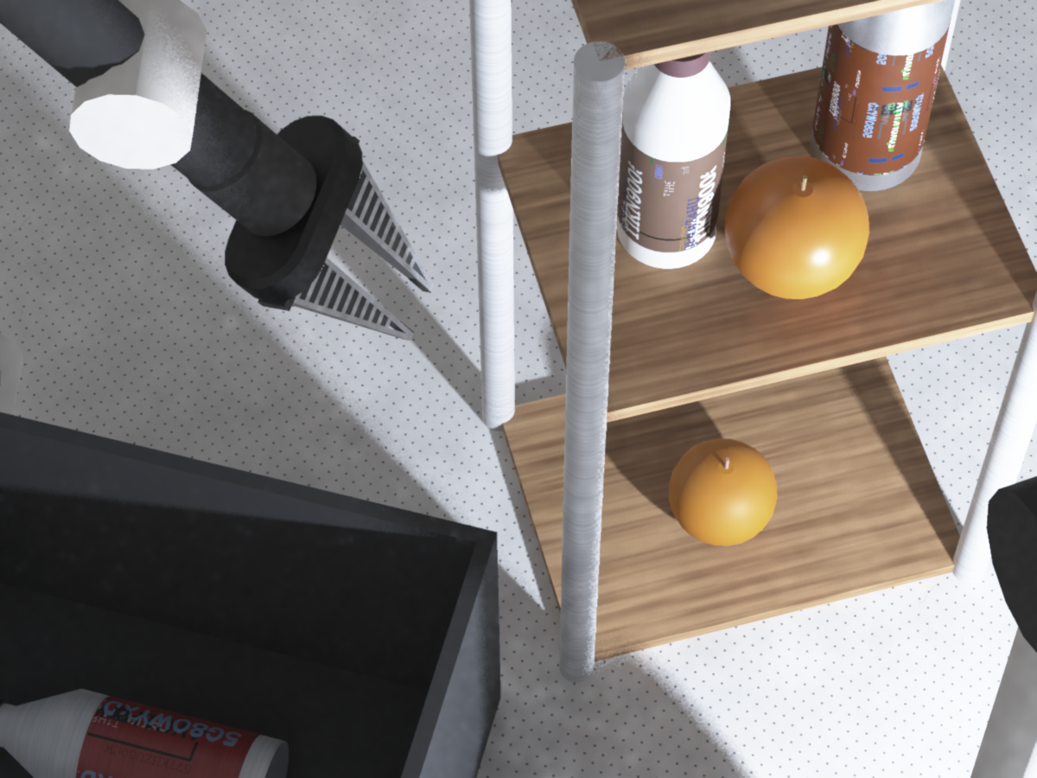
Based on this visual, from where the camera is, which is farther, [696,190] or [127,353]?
[127,353]

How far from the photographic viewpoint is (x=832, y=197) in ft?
4.322

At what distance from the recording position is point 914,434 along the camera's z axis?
5.470ft

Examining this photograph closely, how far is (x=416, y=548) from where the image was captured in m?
1.415

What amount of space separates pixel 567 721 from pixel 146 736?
0.867 ft

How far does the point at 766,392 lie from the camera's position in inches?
66.33

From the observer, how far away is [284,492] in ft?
4.612

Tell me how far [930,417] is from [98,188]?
0.607 meters

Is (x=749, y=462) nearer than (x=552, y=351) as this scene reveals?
Yes

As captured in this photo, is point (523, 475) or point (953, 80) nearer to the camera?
point (523, 475)

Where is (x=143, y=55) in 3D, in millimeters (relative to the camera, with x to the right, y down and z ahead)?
(-181, -161, 1208)

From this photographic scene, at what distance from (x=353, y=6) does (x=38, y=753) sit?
0.649m

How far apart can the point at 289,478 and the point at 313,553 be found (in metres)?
0.212

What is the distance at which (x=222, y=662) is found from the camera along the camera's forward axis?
1.590 m

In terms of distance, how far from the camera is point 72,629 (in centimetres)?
160.2

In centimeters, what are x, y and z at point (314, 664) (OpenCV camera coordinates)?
(-13.0, 17.5, 158.9)

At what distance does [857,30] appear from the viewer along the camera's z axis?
129.7cm
